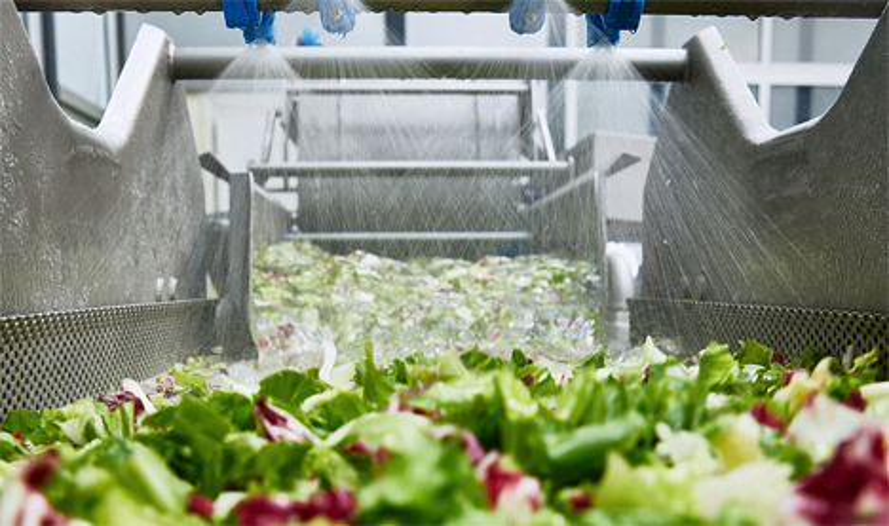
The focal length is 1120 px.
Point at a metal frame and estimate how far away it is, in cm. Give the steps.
Location: (413, 169)
Endpoints: (249, 169), (565, 166)
Size in the image = sqrt((565 - 249)^2 + (169 - 166)^2) = 316 px
True size: about 53.4 cm
Distance from the camera = focal length * true size / size in the image = 1120 * 53.4 / 316 = 189.3 cm
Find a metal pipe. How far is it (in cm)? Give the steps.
Location: (441, 63)
Endpoints: (171, 59), (684, 63)
Size in the image = sqrt((684 - 171)^2 + (63 - 59)^2) = 513 px
True size: about 72.4 cm
Distance from the camera = focal length * true size / size in the image = 1120 * 72.4 / 513 = 158.1 cm
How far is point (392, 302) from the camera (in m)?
1.64
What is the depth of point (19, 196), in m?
1.18
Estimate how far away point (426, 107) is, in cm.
208.2
